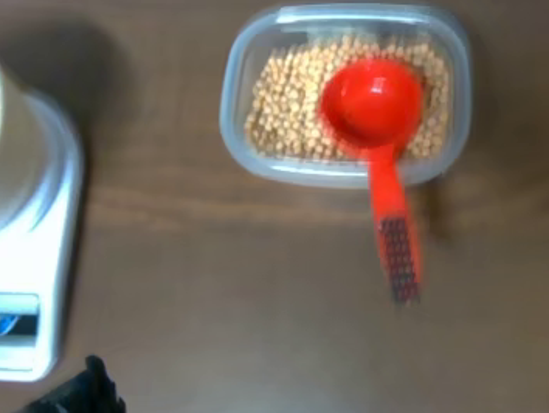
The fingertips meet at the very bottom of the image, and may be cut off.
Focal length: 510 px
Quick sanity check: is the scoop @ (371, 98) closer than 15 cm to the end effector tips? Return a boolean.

False

